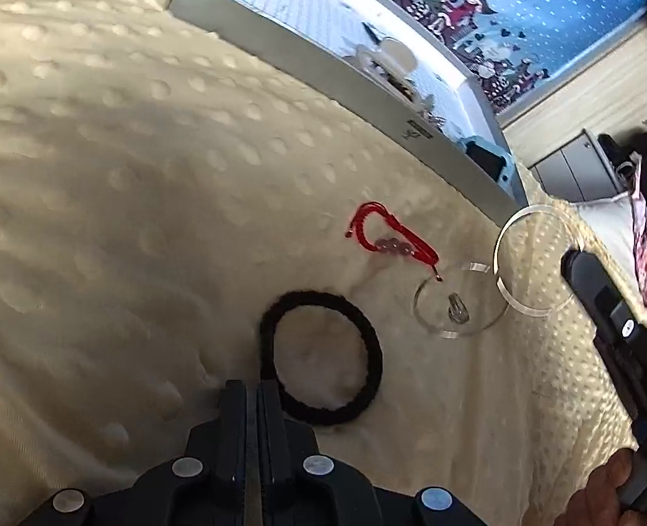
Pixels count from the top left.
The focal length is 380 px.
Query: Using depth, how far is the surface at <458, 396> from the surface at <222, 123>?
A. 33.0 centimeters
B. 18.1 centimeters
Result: B. 18.1 centimeters
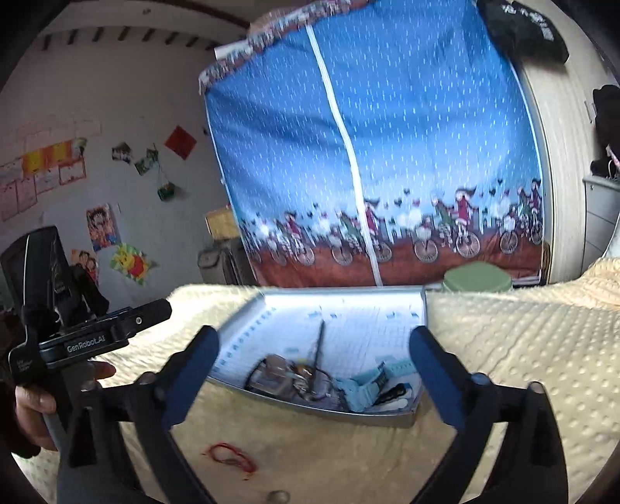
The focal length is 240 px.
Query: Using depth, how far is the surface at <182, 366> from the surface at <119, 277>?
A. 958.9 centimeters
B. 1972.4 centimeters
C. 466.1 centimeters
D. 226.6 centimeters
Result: D. 226.6 centimeters
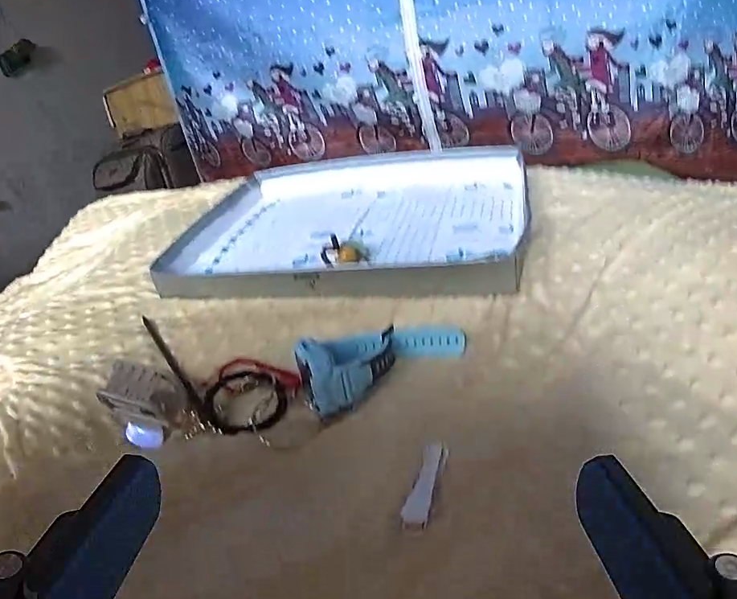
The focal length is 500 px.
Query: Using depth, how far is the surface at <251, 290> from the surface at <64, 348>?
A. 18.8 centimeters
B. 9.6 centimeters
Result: A. 18.8 centimeters
